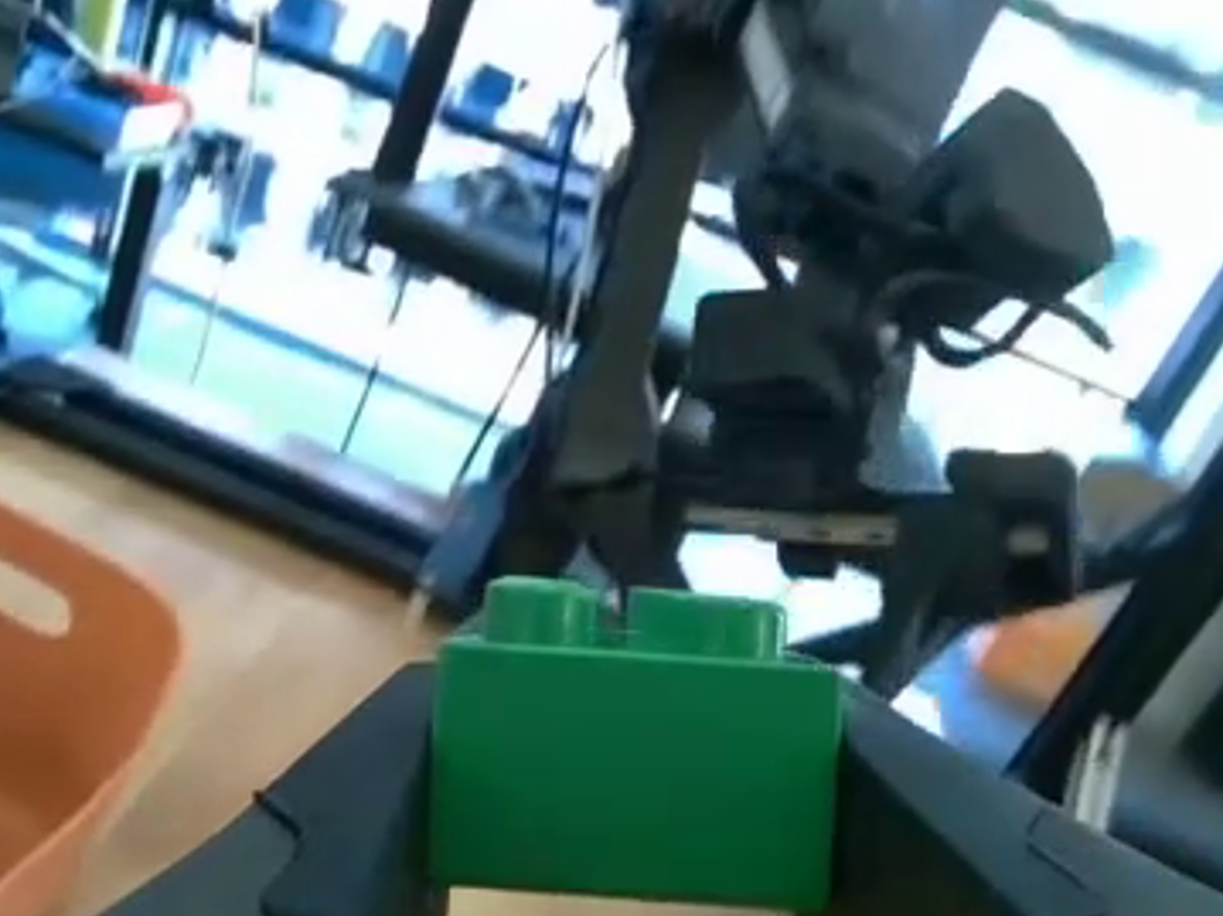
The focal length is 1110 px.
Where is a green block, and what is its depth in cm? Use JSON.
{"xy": [631, 744], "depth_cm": 8.7}
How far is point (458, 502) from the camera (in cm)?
85.7
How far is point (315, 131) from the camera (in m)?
3.346
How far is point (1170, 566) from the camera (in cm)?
65.1
